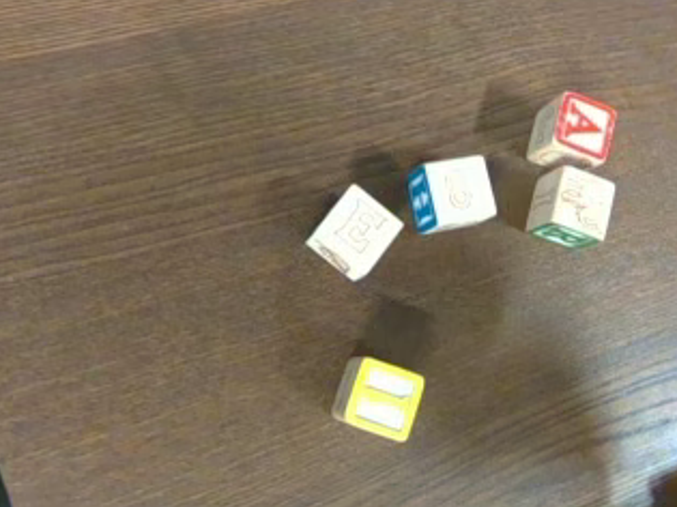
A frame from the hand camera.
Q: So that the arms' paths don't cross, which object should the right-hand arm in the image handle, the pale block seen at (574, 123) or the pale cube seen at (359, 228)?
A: The pale block.
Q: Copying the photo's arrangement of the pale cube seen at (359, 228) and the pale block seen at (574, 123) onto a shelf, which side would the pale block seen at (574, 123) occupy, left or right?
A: Right.
